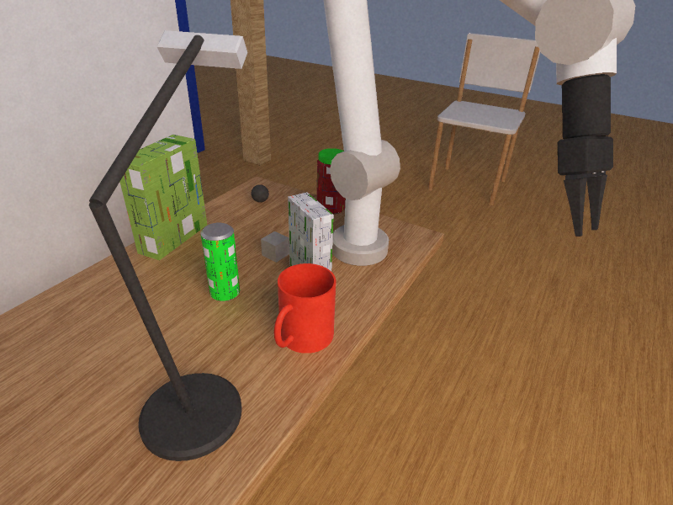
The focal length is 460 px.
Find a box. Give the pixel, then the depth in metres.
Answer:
[164, 195], 0.866 metres

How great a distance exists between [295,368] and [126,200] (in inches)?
17.89

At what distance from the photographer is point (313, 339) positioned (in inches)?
27.39

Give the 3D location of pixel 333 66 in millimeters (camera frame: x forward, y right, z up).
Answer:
(770, -5, 314)

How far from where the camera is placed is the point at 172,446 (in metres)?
0.552

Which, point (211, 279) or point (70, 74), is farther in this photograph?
point (70, 74)

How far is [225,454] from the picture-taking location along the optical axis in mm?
566

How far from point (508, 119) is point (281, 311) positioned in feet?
7.867

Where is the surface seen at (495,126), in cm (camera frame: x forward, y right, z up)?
(250.0, 86.7, 68.8)

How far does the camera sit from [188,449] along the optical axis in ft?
1.802

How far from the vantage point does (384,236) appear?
939mm

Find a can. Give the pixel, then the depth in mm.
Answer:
(220, 261), 752 mm

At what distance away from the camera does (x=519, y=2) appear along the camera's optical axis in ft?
1.939

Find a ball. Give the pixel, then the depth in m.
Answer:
(260,193), 1.086 m

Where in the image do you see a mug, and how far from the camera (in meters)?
[305,314], 0.665 meters

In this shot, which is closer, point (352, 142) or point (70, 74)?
point (352, 142)

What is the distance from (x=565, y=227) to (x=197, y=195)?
221.7 cm

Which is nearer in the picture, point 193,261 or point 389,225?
point 193,261

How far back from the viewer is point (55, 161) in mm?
987

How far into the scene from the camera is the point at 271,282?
85.5 centimetres

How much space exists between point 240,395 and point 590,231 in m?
2.436
